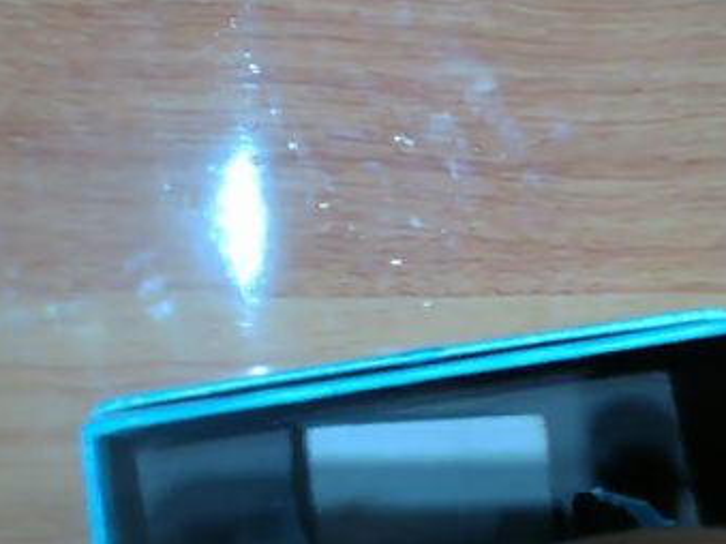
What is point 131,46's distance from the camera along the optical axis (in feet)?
0.83

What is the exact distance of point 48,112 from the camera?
250 millimetres

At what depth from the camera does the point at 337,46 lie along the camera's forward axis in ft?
0.86

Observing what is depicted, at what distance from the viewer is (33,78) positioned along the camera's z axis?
25.0 cm

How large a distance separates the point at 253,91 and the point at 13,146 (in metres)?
0.07

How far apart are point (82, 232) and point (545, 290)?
12.4 cm

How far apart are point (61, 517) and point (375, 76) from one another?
143 millimetres

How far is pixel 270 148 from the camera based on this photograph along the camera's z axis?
0.26 metres

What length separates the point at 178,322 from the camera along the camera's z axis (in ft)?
0.82

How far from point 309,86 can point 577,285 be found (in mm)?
89

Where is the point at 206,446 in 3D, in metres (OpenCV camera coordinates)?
(-0.038, 0.042, 0.230)

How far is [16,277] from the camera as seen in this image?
24.5cm

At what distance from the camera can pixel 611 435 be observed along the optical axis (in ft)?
0.84

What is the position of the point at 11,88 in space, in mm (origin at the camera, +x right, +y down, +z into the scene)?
(-92, -48, 249)

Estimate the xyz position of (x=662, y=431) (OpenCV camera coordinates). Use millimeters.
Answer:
(77, 41, 260)

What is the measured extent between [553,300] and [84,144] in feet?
0.43

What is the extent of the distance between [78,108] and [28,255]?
41 millimetres

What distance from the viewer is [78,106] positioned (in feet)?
0.82
